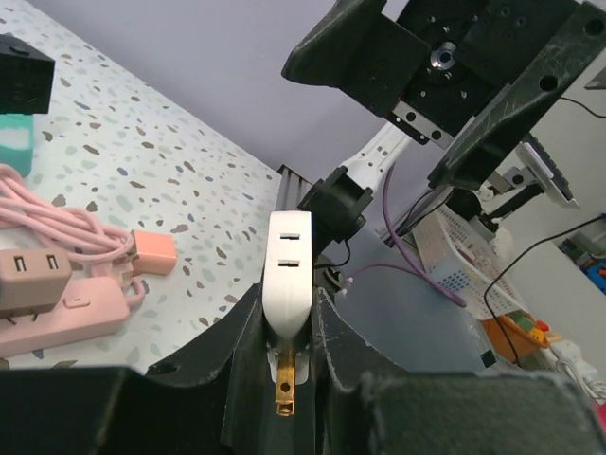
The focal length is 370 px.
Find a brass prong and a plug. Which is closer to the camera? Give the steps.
Brass prong: at (285, 384), depth ≈ 12.6 cm
Plug: at (34, 275), depth ≈ 23.3 cm
Depths: 12.6 < 23.3
Closer to the camera: brass prong
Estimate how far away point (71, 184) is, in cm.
40.6
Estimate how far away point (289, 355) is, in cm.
12.9
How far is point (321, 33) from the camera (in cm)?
17.8
